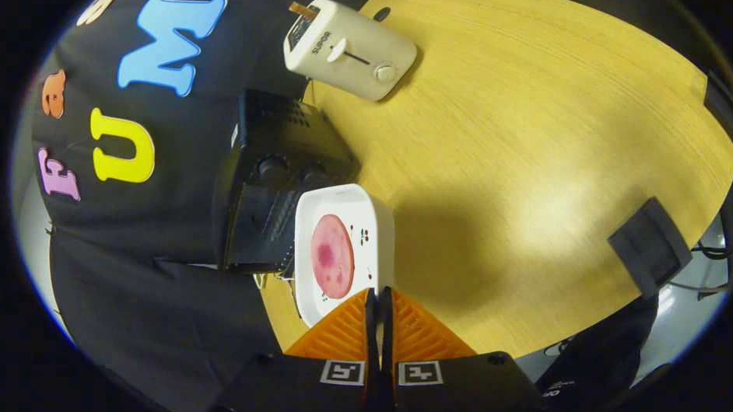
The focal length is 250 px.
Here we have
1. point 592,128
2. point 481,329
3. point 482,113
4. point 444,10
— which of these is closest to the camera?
point 592,128

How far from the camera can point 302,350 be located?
0.08 metres

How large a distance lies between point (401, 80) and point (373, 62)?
0.296 feet

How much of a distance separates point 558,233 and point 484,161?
0.11 m

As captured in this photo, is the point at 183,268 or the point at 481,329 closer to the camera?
the point at 481,329

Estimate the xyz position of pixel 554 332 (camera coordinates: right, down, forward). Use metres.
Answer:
(0.154, 0.130, 0.138)

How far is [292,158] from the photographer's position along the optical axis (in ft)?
1.03

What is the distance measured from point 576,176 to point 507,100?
0.12 m

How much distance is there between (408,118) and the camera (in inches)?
12.74

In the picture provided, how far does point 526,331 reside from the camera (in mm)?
160

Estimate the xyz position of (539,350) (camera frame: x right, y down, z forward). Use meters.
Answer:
(0.147, 0.153, 0.142)

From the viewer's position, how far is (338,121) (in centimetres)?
47.5

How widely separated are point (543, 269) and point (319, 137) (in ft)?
1.17

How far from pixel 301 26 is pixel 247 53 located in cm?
33.5

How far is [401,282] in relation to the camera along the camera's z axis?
0.948 ft

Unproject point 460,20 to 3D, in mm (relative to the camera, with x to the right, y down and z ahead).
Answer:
(139, -329, 261)

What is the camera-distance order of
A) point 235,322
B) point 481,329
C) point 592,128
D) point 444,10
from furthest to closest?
point 235,322 → point 444,10 → point 481,329 → point 592,128

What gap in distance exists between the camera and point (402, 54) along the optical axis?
276 mm

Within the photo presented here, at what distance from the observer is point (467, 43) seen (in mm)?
252

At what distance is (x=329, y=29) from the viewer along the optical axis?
0.716 feet

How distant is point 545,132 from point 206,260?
1.35 meters

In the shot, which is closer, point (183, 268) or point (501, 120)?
point (501, 120)
